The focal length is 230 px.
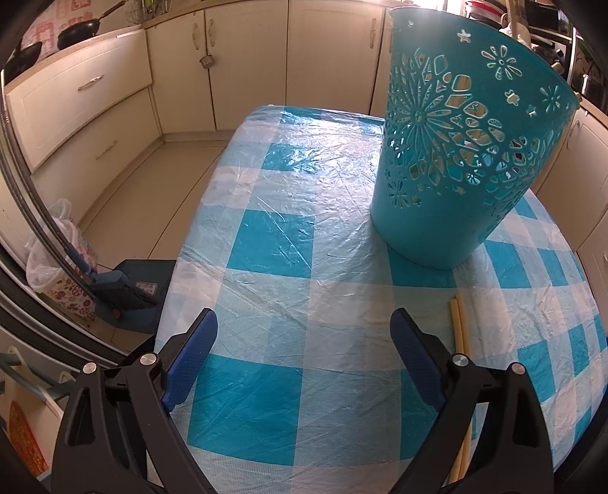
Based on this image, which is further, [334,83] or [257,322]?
[334,83]

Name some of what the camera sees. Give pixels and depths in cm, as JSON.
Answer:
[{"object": "checked tablecloth", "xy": [304, 247], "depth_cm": 16.3}, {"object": "teal basket", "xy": [463, 151], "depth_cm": 8.5}, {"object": "tabletop", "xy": [273, 243], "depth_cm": 16.4}]

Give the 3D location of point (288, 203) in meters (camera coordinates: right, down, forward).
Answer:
(-0.011, -0.036, 0.190)

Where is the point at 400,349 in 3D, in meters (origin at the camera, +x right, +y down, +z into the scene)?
(0.048, 0.050, 0.099)

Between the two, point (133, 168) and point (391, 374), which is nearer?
point (391, 374)

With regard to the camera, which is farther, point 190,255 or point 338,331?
point 190,255

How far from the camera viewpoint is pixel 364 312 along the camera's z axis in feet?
0.444

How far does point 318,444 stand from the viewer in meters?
0.086

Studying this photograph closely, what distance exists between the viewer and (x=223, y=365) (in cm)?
10.9

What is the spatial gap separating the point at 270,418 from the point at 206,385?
38mm

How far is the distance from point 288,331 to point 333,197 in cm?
12.1

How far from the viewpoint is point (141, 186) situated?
87.9 cm

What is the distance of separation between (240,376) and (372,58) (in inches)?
40.83

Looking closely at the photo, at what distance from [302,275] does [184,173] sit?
1009 millimetres

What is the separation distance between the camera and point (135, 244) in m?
0.691

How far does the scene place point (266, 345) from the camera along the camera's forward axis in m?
0.119

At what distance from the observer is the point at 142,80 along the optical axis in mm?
723

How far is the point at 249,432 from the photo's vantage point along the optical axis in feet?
0.288
